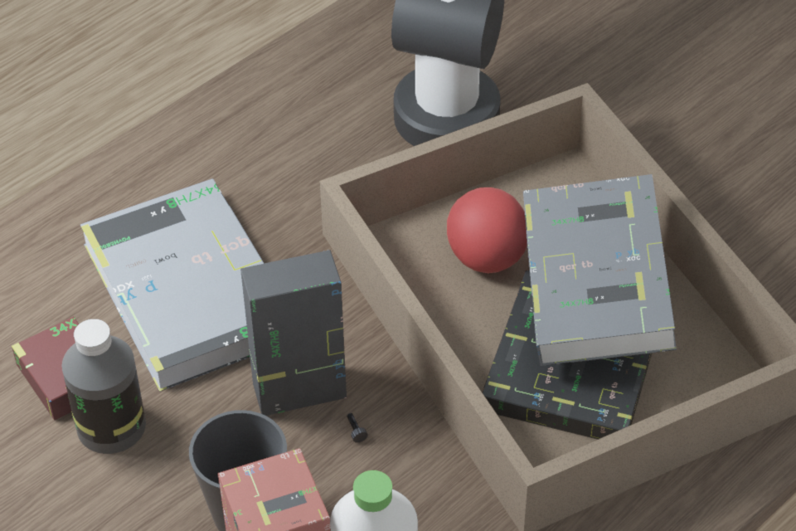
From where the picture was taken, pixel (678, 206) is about 171 cm away.
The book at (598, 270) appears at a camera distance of 163 cm.
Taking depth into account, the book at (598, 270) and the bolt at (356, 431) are 26 cm apart.
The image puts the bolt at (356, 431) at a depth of 161 cm.
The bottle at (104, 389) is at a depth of 154 cm.
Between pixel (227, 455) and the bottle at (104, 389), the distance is 12 cm.
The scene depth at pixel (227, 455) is 155 cm.
